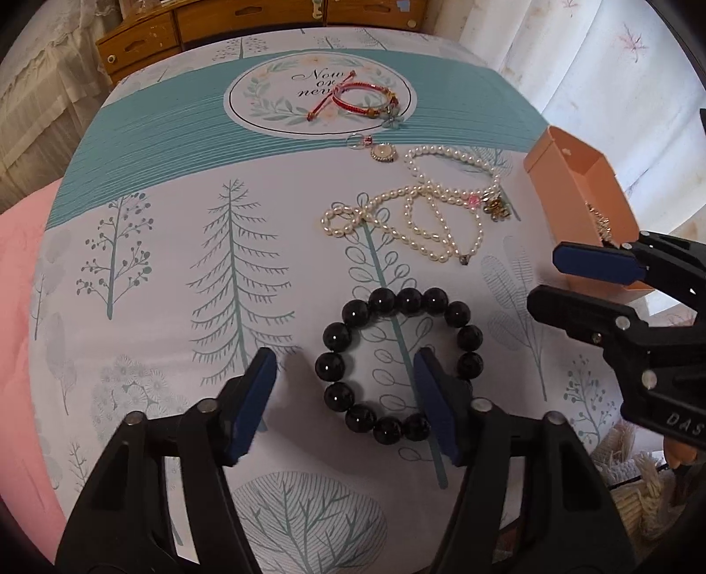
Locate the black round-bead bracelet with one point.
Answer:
[399,365]

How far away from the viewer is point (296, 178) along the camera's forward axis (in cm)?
18.1

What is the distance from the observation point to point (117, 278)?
0.142 metres

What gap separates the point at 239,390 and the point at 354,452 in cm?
7.6

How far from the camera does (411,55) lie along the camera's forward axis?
29.5 centimetres

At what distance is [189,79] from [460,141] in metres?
0.341

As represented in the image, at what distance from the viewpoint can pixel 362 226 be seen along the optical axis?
0.170 metres

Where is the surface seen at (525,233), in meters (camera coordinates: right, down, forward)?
(0.146, -0.035, 0.184)

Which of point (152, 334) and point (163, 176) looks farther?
point (163, 176)

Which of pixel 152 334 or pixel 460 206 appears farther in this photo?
pixel 460 206

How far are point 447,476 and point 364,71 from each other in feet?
1.263

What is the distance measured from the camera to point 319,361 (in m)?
0.129

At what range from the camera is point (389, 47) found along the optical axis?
29.9 centimetres

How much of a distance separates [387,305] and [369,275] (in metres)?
0.023

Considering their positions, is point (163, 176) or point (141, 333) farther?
point (163, 176)

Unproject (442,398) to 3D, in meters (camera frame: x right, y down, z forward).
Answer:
(0.034, 0.042, 0.084)

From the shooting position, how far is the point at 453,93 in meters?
0.256

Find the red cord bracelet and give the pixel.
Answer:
(362,100)

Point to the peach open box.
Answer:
[587, 194]

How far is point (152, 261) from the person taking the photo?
0.489 ft
